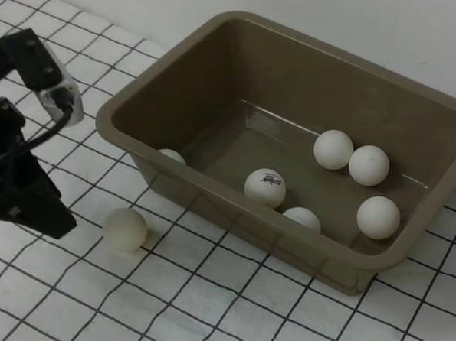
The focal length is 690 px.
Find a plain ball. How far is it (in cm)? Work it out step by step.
Position in the image: (377, 217)
Endpoints: (363, 233), (393, 202)
Size in the image = sqrt((393 - 363)^2 + (233 - 202)^2) = 43 px
True size: about 4.0 cm
Distance = focal length * true size / size in the image = 690 * 4.0 / 43 = 64.2 cm
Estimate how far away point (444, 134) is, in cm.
67.4
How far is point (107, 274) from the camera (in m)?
0.638
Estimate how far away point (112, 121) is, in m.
0.629
